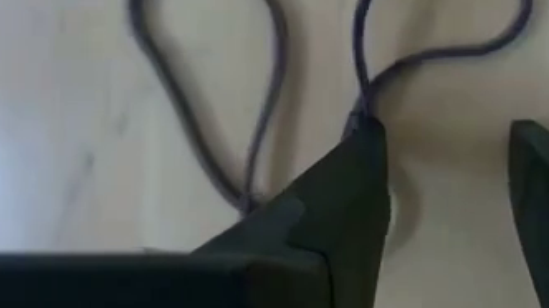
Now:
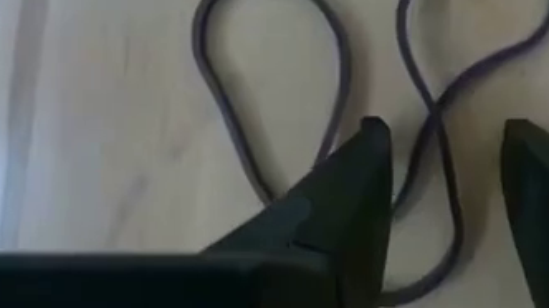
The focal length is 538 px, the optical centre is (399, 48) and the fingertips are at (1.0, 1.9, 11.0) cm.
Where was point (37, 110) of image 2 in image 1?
out of view
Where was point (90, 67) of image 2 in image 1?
[27, 49]
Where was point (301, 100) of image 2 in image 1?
[240, 70]
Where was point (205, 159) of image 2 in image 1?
[149, 131]
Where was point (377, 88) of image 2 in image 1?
[314, 60]
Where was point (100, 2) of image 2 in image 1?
out of view
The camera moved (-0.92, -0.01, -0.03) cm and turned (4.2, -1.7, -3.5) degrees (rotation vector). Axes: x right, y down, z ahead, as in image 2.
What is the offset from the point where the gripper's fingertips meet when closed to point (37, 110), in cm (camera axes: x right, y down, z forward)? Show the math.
In image 1: out of view, so can't triangulate
Estimated depth ≈ 11.6 cm
Right of the camera = (x − centre x) × depth ÷ focal length = (37 − 399) × 11.6 ÷ 538 = -7.8 cm
Down from the camera = (y − centre y) × depth ÷ focal length = (110 − 48) × 11.6 ÷ 538 = 1.3 cm
From the fingertips = (right, down, depth) − fingertips = (-7.8, 1.3, 11.6) − (1.0, 1.9, 11.0) = (-8.8, -0.6, 0.6) cm
Between the fingers? no
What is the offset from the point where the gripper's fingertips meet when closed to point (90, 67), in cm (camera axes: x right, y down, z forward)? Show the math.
In image 1: (27, 49)
Lens distortion: small
Without the rotation = (27, 49) rotated by (-4.2, 1.7, 3.5) degrees = (49, 66)
Parallax in x = 49 − 90 = -41 px
Pixels from centre = 49 − 399 = -350 px
Depth = (focal length × move right − pixels from centre × move ahead) ÷ parallax = (538 × (-0.92) − (-350) × (-0.03)) ÷ (-41) = (-494.96 − 10.5) ÷ (-41) = -505.46 ÷ (-41) = 12.3 cm
Right of the camera = (x − centre x) × depth ÷ focal length = (90 − 399) × 12.3 ÷ 538 = -7.1 cm
Down from the camera = (y − centre y) × depth ÷ focal length = (67 − 48) × 12.3 ÷ 538 = 0.4 cm
From the fingertips = (right, down, depth) − fingertips = (-7.1, 0.4, 12.3) − (1.0, 1.9, 11.0) = (-8.1, -1.5, 1.3) cm
Between the fingers? no
